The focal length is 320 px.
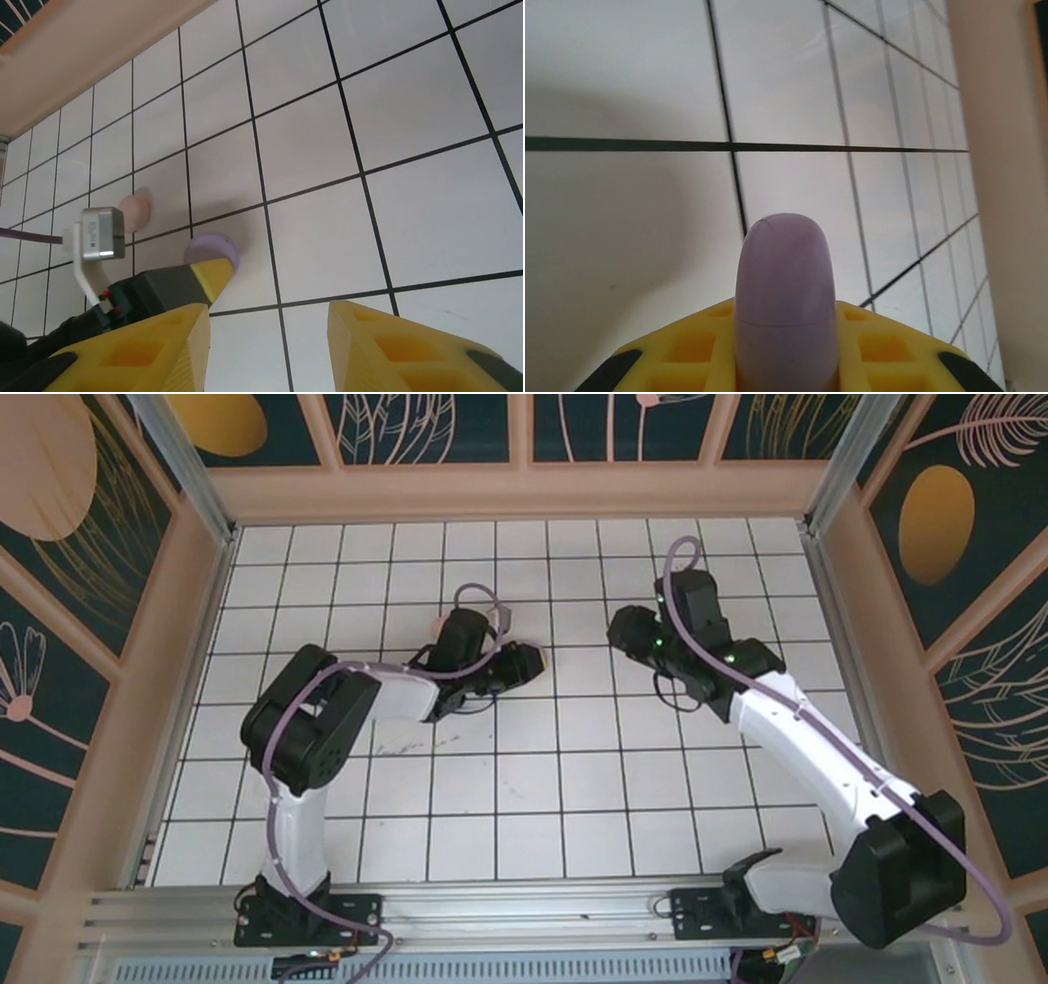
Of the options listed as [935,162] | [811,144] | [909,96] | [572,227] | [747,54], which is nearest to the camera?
[572,227]

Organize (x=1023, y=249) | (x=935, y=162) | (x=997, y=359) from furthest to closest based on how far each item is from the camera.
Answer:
(x=1023, y=249) > (x=997, y=359) > (x=935, y=162)

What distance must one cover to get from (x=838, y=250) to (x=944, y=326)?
20.9 cm

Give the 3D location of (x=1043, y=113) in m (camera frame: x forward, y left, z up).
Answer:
(0.505, -0.408, 0.133)

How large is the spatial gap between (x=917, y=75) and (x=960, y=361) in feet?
1.166

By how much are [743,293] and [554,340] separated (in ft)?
0.190

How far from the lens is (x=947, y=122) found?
1.402 ft

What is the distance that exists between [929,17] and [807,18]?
1.059 ft

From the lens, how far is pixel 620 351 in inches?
2.45

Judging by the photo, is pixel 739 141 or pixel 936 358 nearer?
pixel 936 358

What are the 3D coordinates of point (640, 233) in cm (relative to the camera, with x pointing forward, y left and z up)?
(10.3, 4.6, -1.1)

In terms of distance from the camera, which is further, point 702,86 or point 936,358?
point 702,86

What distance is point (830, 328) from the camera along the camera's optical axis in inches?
2.43

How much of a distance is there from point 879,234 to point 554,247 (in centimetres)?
19.6

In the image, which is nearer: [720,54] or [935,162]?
[720,54]

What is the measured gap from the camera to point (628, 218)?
3.97 inches

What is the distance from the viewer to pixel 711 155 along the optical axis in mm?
128

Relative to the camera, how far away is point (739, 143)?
0.459 feet

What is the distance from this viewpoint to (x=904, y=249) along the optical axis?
0.868ft

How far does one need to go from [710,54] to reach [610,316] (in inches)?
4.09

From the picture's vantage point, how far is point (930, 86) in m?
0.385

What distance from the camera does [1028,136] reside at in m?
0.519

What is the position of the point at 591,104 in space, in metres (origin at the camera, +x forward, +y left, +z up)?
(0.096, 0.058, 0.028)
